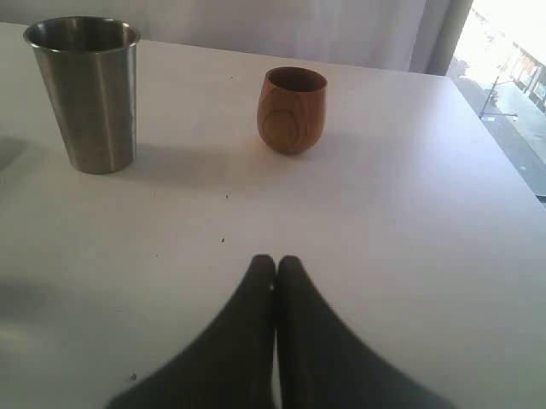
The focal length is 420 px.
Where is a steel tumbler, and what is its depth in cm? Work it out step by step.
Pixel: (85, 94)
Endpoints: (81, 16), (81, 171)
Size in the image = 171 - 16 = 155 px
True size ≈ 13.6 cm
Distance from the camera = focal length × true size / size in the image = 420 × 13.6 / 155 = 36.9 cm
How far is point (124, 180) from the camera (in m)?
0.398
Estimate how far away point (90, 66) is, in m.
0.319
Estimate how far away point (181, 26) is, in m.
0.737
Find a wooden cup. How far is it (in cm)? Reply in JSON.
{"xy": [292, 110], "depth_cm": 41.6}
